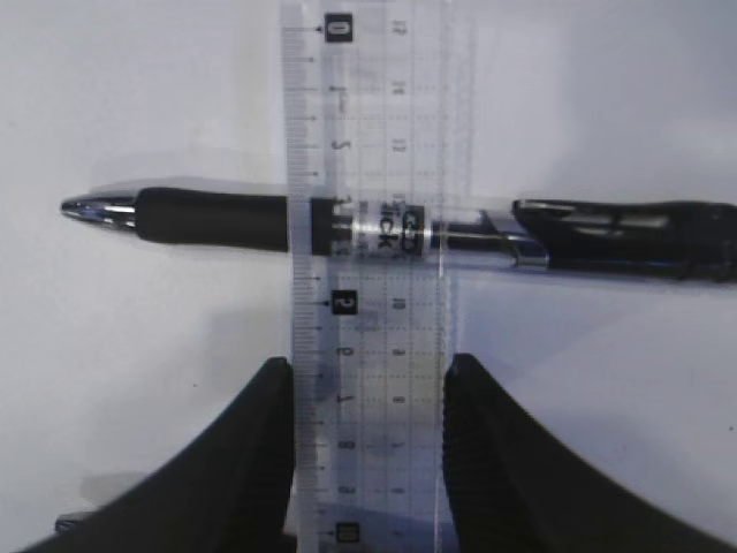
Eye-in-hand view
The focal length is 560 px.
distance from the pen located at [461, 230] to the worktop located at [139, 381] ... 3 in
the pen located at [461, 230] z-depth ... 4 in
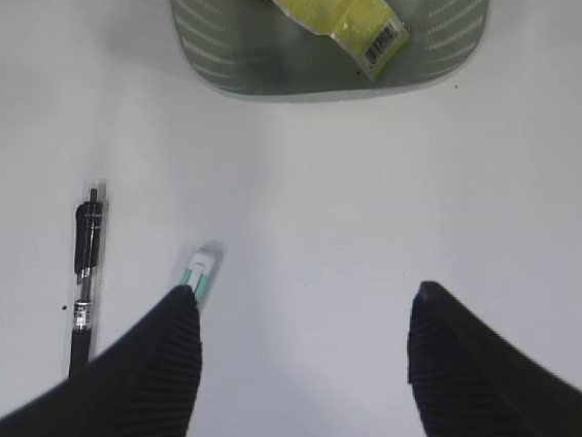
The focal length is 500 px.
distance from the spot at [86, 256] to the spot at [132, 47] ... 5 in
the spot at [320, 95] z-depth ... 9 in
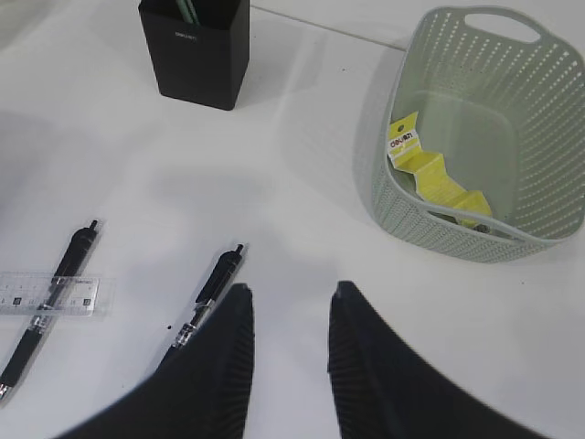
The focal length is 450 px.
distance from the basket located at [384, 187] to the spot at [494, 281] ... 5 in
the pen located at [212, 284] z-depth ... 14 in
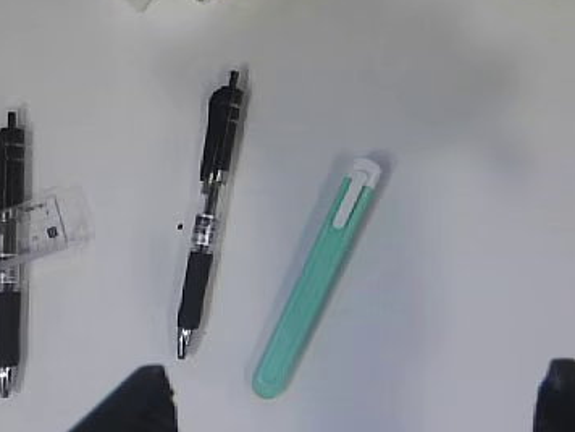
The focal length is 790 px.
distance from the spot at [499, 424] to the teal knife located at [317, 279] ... 4 in
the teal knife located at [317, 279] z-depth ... 15 in
